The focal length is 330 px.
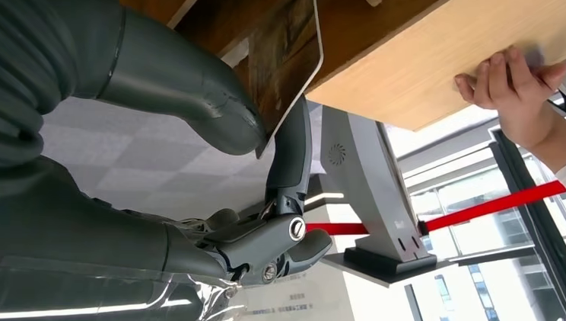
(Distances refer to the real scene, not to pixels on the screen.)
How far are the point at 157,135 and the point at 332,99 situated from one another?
179.0 centimetres

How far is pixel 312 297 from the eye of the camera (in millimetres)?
3384

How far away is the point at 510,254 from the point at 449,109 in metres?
3.55

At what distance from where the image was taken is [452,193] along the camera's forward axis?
4234 mm

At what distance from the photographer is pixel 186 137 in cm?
214.0

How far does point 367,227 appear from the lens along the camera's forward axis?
1304 mm

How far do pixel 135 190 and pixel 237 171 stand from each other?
90.1cm

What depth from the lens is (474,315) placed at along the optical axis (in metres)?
3.56

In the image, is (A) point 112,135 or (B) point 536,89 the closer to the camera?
(B) point 536,89

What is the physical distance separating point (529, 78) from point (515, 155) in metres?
3.61

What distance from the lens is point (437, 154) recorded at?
3594mm

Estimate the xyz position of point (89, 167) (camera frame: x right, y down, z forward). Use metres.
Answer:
(-1.351, 0.048, 2.224)

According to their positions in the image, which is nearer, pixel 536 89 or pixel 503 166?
pixel 536 89

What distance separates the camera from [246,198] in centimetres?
370.5

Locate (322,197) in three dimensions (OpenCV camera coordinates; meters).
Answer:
(0.405, 0.389, 3.443)

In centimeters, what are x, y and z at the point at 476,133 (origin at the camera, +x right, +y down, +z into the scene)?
(197.9, -27.2, 340.0)

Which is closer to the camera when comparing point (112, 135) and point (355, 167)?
point (355, 167)

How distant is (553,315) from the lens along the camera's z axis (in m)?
3.14

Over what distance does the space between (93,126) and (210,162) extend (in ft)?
3.13

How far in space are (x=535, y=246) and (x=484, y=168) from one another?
3.583ft

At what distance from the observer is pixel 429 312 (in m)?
3.85

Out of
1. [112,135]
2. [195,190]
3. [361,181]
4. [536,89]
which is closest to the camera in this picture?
[536,89]

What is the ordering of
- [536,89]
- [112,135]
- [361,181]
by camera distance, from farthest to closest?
[112,135]
[361,181]
[536,89]
